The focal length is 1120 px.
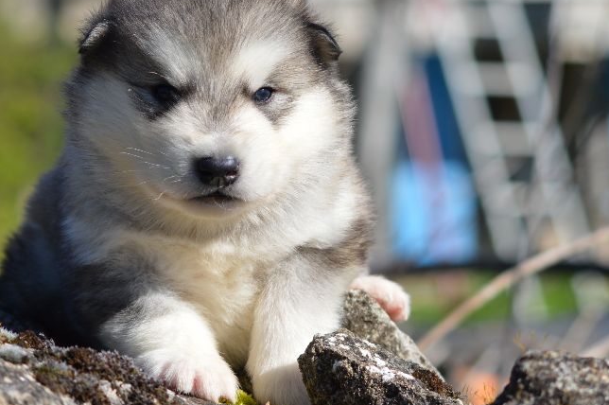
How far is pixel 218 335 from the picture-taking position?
3.58m

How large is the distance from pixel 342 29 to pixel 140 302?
37.1 ft

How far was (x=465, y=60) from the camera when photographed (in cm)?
1392

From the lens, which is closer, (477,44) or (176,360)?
(176,360)

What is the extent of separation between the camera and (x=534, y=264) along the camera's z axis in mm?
4669

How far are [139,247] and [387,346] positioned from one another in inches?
35.9

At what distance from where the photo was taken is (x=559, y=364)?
260 centimetres

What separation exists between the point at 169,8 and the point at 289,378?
45.9 inches

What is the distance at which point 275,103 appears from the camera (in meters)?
3.43

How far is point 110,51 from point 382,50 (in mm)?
5756

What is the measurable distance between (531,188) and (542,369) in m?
2.89

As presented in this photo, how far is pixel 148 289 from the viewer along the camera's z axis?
3374 mm

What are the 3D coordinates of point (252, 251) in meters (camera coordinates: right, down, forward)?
(-0.16, 0.15, 3.43)

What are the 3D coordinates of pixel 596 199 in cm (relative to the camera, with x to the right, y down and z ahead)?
(269, -3, 1031)

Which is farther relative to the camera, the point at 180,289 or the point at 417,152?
the point at 417,152

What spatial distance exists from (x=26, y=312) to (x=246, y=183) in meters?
1.11

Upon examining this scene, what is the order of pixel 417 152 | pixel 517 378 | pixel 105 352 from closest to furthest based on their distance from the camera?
pixel 517 378 → pixel 105 352 → pixel 417 152

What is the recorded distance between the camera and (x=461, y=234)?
1021 cm

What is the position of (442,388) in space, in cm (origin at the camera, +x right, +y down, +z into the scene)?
(39, 53, 321)

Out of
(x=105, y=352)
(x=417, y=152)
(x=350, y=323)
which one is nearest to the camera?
(x=105, y=352)

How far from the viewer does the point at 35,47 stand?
14104mm

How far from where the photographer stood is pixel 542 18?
14.4 meters

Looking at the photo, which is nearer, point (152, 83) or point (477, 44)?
point (152, 83)
